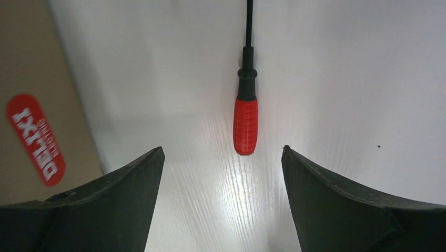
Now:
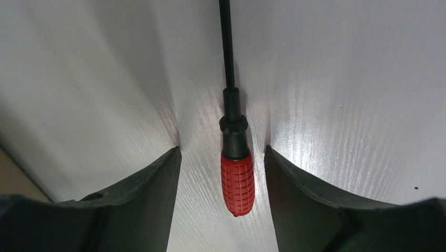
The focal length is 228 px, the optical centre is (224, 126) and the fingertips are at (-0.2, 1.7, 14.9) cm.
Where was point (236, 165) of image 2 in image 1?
[247, 104]
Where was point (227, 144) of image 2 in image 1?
[242, 88]
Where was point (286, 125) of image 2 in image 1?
[282, 81]
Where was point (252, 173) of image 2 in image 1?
[257, 118]
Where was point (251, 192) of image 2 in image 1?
[255, 132]
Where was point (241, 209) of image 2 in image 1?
[246, 147]
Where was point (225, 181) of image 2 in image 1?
[236, 120]
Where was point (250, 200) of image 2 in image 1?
[254, 139]
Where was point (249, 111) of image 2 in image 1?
[258, 67]
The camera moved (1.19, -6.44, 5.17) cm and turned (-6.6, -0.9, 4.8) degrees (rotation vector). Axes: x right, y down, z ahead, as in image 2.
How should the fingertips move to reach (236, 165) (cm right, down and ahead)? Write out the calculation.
Same point in image 1: (247, 104)
Lens distortion: small
Without the rotation = (247, 104) rotated by (6.6, 0.9, -4.8) degrees = (248, 75)
Disparity in y = 75 - 165 = -90 px
Pixels from centre = 75 - 126 = -51 px
Depth = (focal length × move down - pixels from centre × move ahead) / disparity = (228 × (-6.44) - (-51) × 5.17) / (-90) = (-1468.32 - (-263.67)) / (-90) = -1204.65 / (-90) = 13.4 cm
Right of the camera = (x - centre x) × depth / focal length = (236 - 224) × 13.4 / 228 = 0.7 cm
Down from the camera = (y - centre y) × depth / focal length = (165 - 126) × 13.4 / 228 = 2.3 cm
From the fingertips = (right, down, depth) - fingertips = (0.7, 2.3, 13.4) - (-0.2, 1.7, 14.9) = (0.9, 0.6, -1.5) cm
Between the fingers? yes
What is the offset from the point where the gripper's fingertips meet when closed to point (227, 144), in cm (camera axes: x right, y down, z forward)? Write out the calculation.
Same point in image 1: (242, 88)
Lens distortion: small
Without the rotation = (242, 88) rotated by (6.6, 0.9, -4.8) degrees = (242, 59)
Disparity in y = 59 - 144 = -85 px
Pixels from centre = 59 - 126 = -67 px
Depth = (focal length × move down - pixels from centre × move ahead) / disparity = (228 × (-6.44) - (-67) × 5.17) / (-85) = (-1468.32 - (-346.39)) / (-85) = -1121.93 / (-85) = 13.2 cm
Right of the camera = (x - centre x) × depth / focal length = (227 - 224) × 13.2 / 228 = 0.2 cm
Down from the camera = (y - centre y) × depth / focal length = (144 - 126) × 13.2 / 228 = 1.0 cm
From the fingertips = (right, down, depth) - fingertips = (0.2, 1.0, 13.2) - (-0.2, 1.7, 14.9) = (0.4, -0.7, -1.7) cm
Between the fingers? maybe
